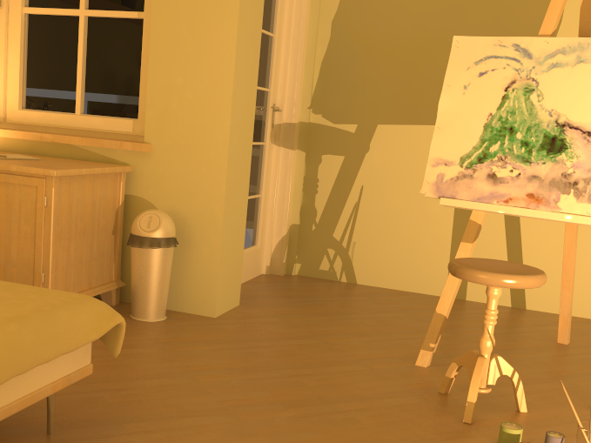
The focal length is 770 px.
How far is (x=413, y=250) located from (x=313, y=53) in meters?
1.41

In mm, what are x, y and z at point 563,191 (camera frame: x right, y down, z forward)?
(1066, -116, 3134)

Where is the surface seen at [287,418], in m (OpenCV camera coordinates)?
(-0.03, 0.68, 2.63)

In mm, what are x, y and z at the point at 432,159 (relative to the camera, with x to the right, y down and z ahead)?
(598, -269, 3434)

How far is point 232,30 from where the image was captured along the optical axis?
3.72 meters

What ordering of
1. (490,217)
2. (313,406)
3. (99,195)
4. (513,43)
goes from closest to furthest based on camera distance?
(313,406), (513,43), (99,195), (490,217)

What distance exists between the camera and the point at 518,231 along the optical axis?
4776mm

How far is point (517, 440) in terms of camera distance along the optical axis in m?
2.54

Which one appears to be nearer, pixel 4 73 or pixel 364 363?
pixel 364 363

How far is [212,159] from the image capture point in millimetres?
3806

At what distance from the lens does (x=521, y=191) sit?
10.6ft

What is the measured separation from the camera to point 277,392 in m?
2.89

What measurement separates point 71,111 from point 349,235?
1.93 meters

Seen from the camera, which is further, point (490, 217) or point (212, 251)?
point (490, 217)

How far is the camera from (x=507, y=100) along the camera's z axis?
331 centimetres

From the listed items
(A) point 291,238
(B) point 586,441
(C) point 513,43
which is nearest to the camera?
(B) point 586,441

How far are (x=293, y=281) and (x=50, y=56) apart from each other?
6.59ft

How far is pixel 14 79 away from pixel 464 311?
2886mm

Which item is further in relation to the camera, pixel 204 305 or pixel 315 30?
pixel 315 30

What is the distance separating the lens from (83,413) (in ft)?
8.17

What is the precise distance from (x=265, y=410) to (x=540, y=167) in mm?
1497

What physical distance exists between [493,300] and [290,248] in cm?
245

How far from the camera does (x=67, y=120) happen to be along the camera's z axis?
417cm
